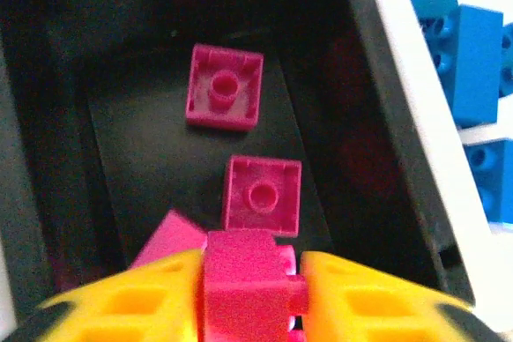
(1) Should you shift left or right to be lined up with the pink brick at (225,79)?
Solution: left
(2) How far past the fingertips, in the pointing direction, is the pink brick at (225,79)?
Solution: 3.2 in
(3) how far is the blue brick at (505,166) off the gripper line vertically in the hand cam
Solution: 0.4 in up
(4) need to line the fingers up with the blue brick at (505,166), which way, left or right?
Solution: right
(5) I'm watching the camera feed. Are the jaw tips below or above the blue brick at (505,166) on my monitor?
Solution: below
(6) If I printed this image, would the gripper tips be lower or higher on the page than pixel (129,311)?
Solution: higher
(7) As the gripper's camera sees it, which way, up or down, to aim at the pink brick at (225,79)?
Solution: up
